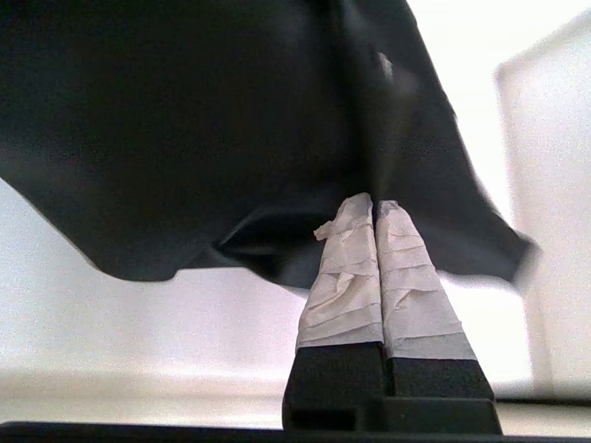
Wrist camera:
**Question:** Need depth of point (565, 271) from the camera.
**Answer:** ~48.3 centimeters

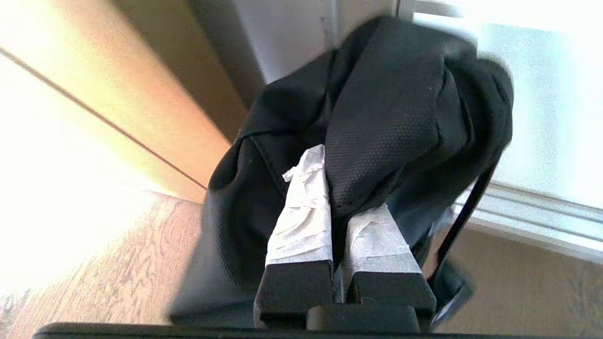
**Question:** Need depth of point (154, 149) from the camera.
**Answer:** ~42.8 centimeters

